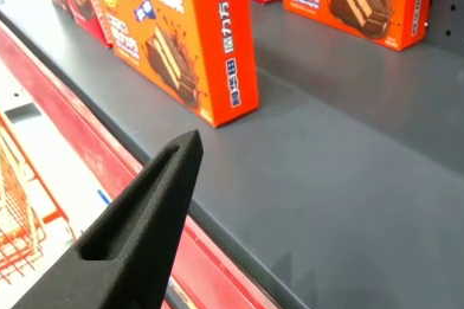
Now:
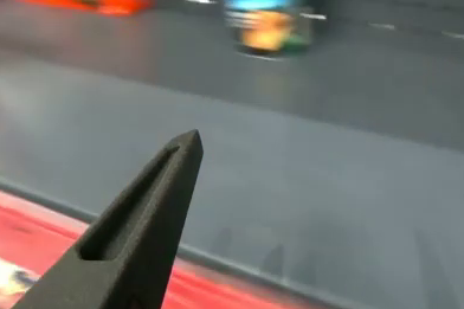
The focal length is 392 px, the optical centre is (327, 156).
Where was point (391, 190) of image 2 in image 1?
out of view
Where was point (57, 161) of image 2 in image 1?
[380, 293]
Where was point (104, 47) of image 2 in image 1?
[390, 97]
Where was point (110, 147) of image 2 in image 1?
[449, 289]
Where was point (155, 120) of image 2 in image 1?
out of view
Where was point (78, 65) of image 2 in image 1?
[366, 119]
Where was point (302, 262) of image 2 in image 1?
out of view
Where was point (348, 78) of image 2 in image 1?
out of view
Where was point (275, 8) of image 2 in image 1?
out of view
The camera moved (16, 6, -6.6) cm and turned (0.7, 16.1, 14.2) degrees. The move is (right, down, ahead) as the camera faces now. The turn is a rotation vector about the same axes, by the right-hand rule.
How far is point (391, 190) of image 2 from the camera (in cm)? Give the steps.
In image 1: out of view, so can't triangulate
Depth by eye ≈ 22.6 cm
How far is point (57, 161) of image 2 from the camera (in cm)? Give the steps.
In image 1: (380, 293)
Lens distortion: small
Without the rotation = (380, 293) rotated by (-0.7, -16.1, -14.2) degrees = (303, 293)
Parallax in x = 303 − 57 = 246 px
Pixels from centre = 303 − 327 = -24 px
Depth = (focal length × move right − pixels from centre × move ahead) / parallax = (392 × 16 − (-24) × (-6.6)) / 246 = (6272 − 158.4) / 246 = 6113.6 / 246 = 24.9 cm
